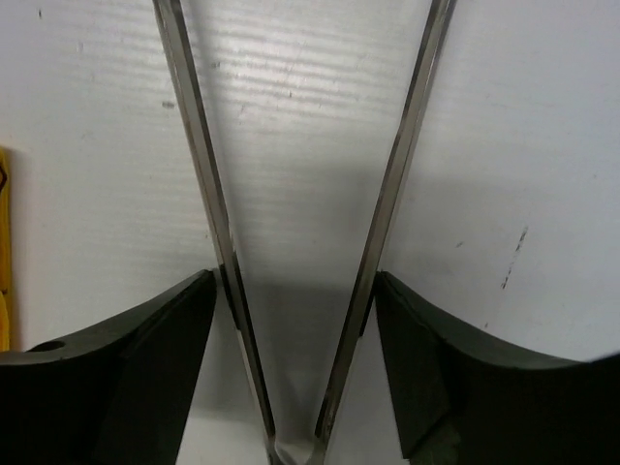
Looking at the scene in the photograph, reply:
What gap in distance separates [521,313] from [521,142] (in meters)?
0.069

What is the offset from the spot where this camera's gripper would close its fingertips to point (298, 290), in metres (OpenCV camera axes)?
(0.002, 0.004, 0.003)

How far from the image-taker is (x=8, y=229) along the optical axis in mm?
145

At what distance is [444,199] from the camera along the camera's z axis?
143 mm

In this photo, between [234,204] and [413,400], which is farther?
[234,204]

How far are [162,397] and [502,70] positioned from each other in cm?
15.1

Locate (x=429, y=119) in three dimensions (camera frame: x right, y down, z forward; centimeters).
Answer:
(4.3, -4.3, 13.7)

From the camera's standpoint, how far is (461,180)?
0.465ft

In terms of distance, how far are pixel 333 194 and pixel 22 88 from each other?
0.118 meters

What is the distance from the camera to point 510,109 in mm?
136

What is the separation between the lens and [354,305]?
0.504ft

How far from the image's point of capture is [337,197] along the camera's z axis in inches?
5.63

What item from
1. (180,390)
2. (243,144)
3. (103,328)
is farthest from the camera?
(243,144)

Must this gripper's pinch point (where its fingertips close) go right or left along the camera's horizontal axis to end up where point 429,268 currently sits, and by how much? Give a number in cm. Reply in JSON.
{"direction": "right", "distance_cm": 5.3}

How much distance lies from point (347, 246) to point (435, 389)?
0.240ft

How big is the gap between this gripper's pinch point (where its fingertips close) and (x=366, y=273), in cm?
2.9

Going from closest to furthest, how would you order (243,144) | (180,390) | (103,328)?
(103,328) < (180,390) < (243,144)

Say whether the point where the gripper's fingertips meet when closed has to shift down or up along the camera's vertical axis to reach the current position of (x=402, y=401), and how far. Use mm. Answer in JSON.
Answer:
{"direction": "down", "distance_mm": 31}

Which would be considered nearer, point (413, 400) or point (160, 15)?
point (413, 400)

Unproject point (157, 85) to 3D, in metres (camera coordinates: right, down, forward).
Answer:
(-0.054, -0.054, 0.134)

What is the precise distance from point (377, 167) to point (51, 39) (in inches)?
4.82

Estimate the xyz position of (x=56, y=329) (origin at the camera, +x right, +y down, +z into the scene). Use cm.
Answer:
(-10.6, 3.8, 15.6)

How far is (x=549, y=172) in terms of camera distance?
14.1cm

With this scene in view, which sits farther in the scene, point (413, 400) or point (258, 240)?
point (258, 240)

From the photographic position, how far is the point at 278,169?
0.461 feet

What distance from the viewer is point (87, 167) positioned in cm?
14.0

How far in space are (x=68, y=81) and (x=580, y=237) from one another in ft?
0.662
